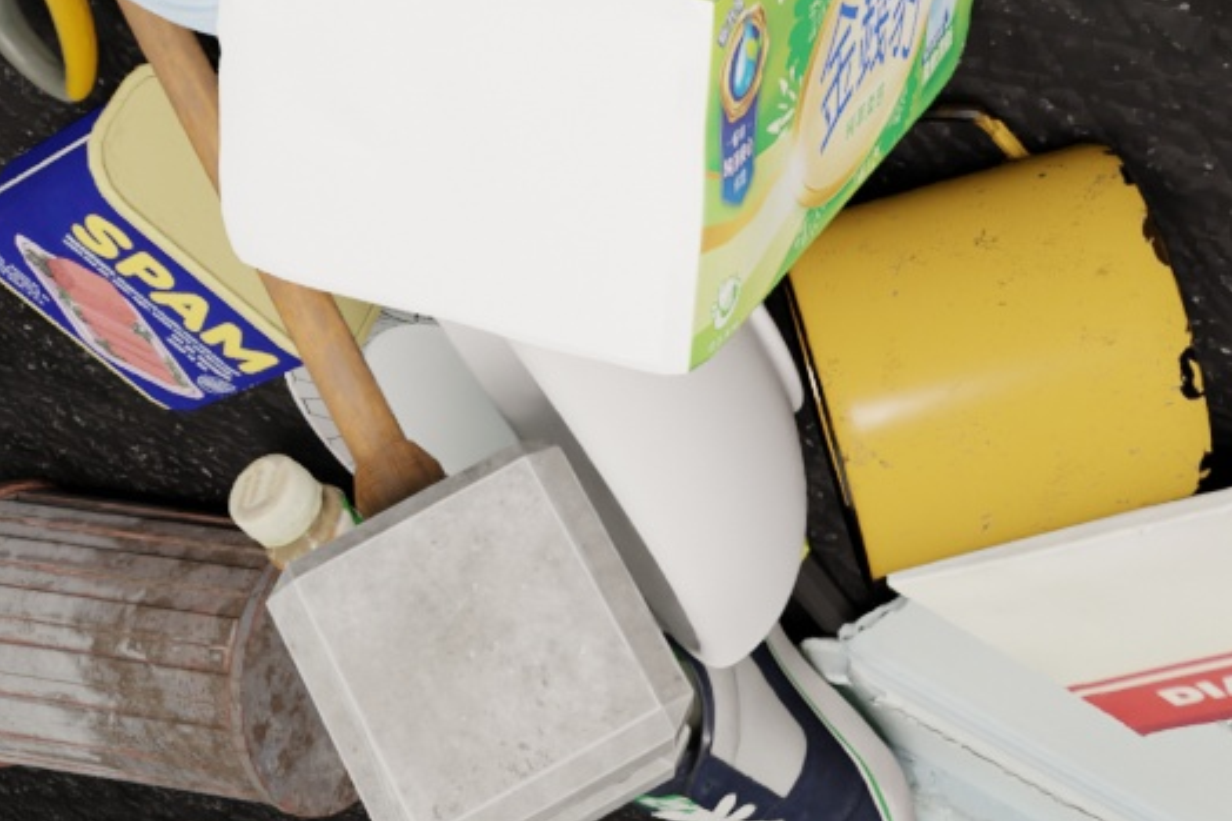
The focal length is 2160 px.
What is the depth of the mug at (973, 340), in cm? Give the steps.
Endpoints: (933, 111), (1046, 532)
Physical size: about 11.6 cm
Size in the image = sqrt((1046 - 933)^2 + (532 - 111)^2) = 436 px
Distance = focal length * physical size / size in the image = 2160 * 11.6 / 436 = 57.5 cm
